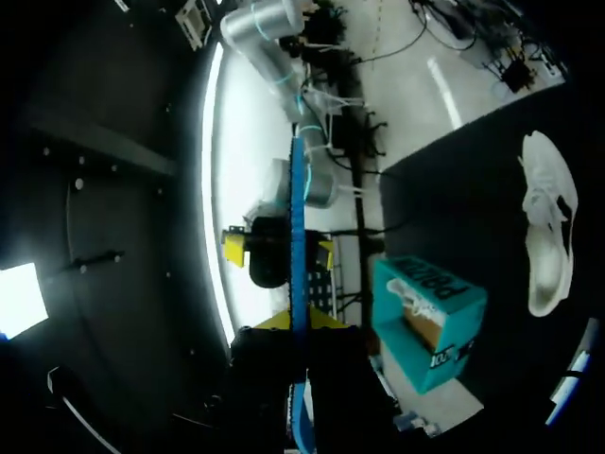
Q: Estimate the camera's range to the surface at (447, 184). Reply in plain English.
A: From the lens, the surface at (447, 184) is about 0.44 meters away.
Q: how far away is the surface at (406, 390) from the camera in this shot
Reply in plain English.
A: The depth of the surface at (406, 390) is 1.74 meters.
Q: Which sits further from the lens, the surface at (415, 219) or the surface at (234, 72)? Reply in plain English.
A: Of the surface at (234, 72) and the surface at (415, 219), the more remote from the camera is the surface at (234, 72).
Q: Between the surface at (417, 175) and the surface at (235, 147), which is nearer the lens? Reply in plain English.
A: Of the surface at (235, 147) and the surface at (417, 175), nearest the camera position is the surface at (417, 175).
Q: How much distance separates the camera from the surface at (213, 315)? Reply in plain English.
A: From the lens, the surface at (213, 315) is about 2.87 meters away.
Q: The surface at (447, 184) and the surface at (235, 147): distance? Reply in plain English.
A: The actual distance between the surface at (447, 184) and the surface at (235, 147) is close to 3.28 meters.
